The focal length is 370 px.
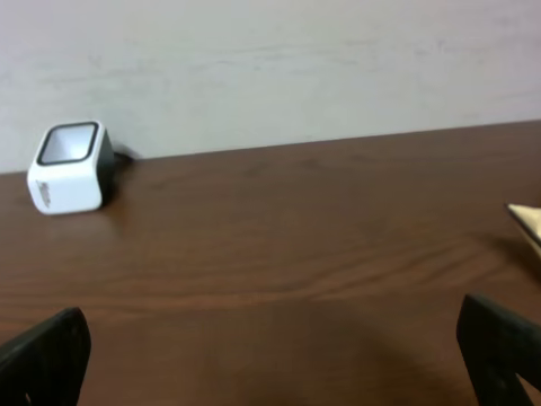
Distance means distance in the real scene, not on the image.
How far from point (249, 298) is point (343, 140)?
36.2cm

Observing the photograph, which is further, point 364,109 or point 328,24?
point 364,109

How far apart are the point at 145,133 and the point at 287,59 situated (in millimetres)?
249

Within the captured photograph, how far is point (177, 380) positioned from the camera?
257 millimetres

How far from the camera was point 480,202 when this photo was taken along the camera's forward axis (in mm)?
427

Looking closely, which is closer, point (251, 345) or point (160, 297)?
point (251, 345)

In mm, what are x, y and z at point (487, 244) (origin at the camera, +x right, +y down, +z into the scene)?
(215, 41, 364)

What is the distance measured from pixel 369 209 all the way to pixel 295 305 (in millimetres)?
170

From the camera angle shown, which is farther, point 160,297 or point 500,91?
point 500,91

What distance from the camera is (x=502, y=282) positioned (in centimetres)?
31.9

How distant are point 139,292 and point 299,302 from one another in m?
0.146

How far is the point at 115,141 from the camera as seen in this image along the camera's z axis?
0.580 m

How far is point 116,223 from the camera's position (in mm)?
430

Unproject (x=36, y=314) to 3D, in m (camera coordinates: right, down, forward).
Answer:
(-0.207, 0.098, 0.317)

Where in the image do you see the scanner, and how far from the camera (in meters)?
(70, 168), 0.432 meters

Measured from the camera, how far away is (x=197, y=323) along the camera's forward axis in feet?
0.981

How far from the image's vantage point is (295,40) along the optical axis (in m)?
0.522

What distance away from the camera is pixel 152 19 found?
0.496 metres
